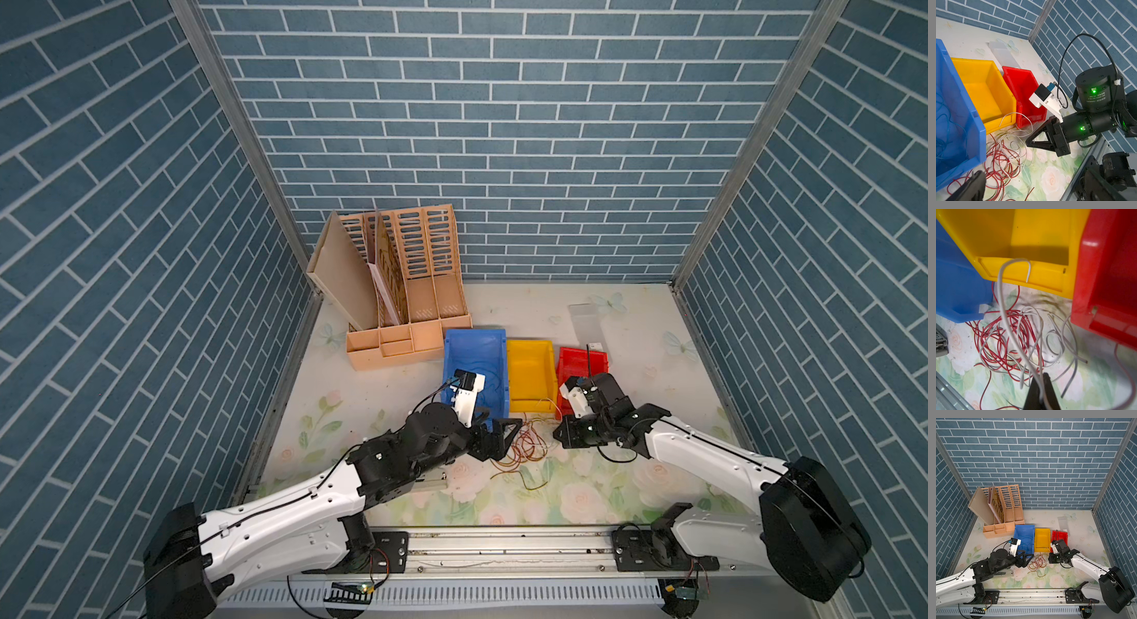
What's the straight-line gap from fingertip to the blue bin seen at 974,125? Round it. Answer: ~0.13 metres
